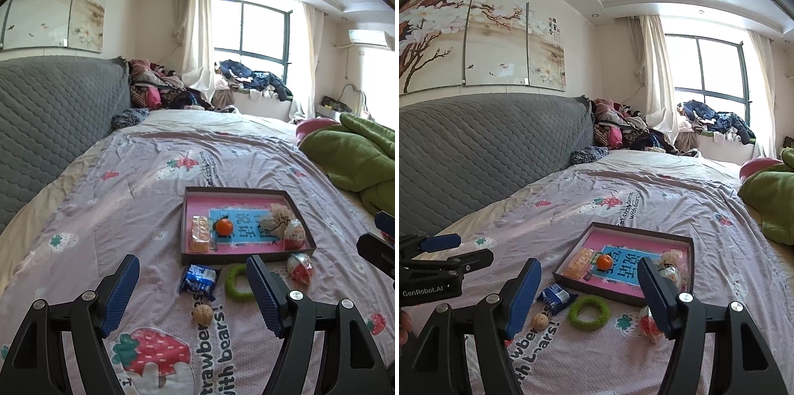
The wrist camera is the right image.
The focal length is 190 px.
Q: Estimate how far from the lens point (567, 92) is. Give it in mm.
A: 1786 mm
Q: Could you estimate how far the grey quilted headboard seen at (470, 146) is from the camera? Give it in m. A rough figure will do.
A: 0.71 m
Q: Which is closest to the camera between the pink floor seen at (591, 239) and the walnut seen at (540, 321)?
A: the walnut
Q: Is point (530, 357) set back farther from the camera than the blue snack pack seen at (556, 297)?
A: no
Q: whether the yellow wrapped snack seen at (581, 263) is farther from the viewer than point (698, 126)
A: no
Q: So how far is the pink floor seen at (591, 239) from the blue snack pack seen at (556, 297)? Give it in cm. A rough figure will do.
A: 23 cm
